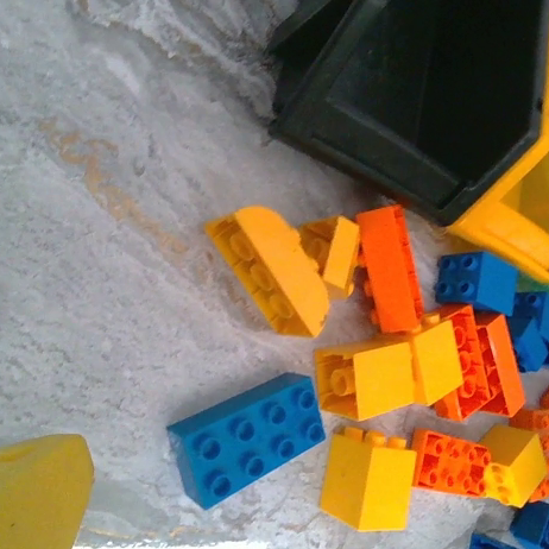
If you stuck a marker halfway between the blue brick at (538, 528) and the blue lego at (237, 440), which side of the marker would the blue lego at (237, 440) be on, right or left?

Left

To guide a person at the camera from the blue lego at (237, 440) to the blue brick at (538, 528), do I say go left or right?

Right

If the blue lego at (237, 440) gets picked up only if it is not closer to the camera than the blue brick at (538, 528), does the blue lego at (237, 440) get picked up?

No

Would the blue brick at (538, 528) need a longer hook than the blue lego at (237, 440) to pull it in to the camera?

Yes

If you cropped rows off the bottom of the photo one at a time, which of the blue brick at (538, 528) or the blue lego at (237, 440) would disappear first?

The blue brick

